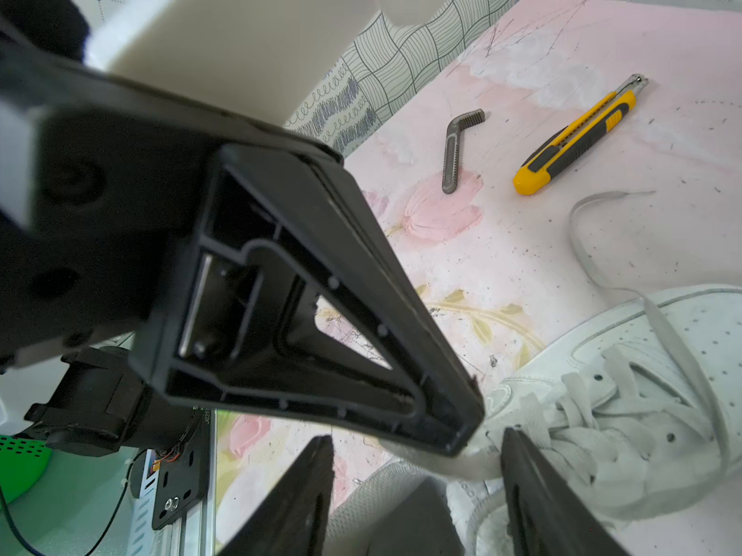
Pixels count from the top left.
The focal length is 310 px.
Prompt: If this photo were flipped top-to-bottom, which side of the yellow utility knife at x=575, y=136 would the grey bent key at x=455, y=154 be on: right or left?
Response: left

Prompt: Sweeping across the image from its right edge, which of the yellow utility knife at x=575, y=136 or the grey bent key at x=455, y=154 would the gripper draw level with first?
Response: the yellow utility knife

